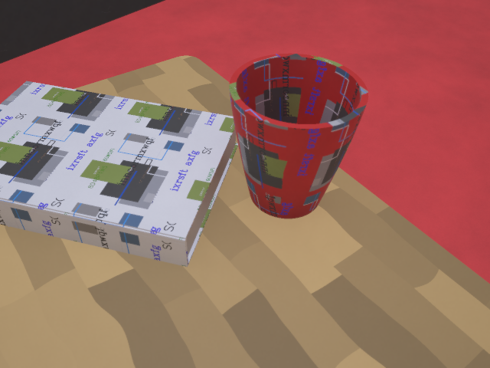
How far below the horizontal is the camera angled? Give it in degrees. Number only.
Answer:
44
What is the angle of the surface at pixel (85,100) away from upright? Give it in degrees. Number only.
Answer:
90
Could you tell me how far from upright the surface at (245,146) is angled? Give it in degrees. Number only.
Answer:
10
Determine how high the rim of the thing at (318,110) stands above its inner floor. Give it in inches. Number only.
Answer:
3
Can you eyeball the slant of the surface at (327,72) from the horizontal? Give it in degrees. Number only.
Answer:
84
